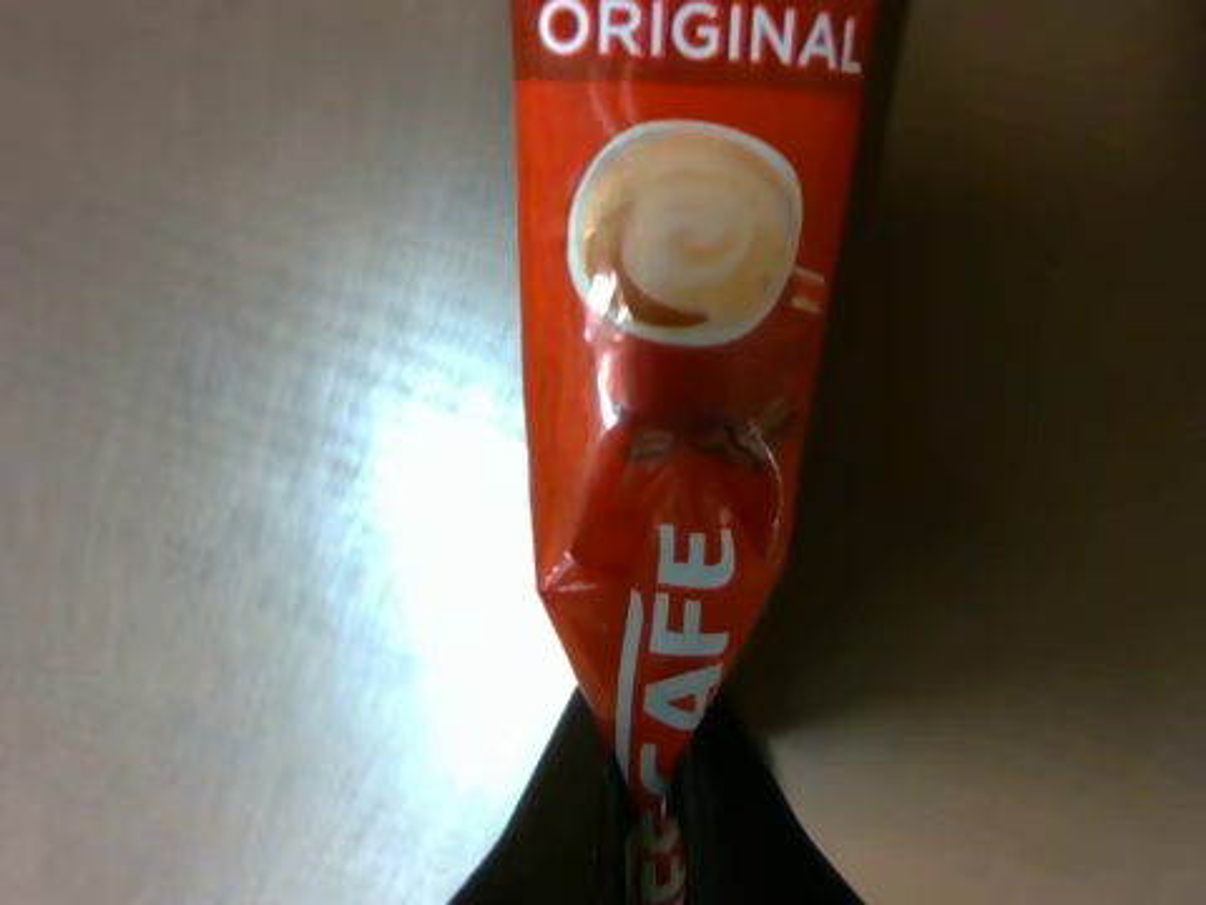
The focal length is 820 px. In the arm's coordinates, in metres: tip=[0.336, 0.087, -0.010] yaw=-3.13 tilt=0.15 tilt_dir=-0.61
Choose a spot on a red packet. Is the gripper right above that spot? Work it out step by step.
Red packet: at (684, 96)
Spot straight below the gripper: (634, 748)
Offset right in the image ≈ 0.006 m
Offset up in the image ≈ 0.069 m
Image right, in the arm's axes = (cos(yaw), sin(yaw)) = (cos(-3.13), sin(-3.13)) = (-1.000, -0.012)
Image up, in the arm's axes = (-sin(yaw), cos(yaw)) = (0.012, -1.000)
Move = offset right × image right + offset up × image up = 0.006 × (-1.000, -0.012) + 0.069 × (0.012, -1.000) = (-0.005, -0.069) m
New position = tip + move = (0.336, 0.087) + (-0.005, -0.069) = (0.331, 0.018) m
Distance to move = √((-0.005)² + (-0.069)²) = 0.069 m
Lined up (within 0.02 m)? 0.069 ≥ 0.02, so no
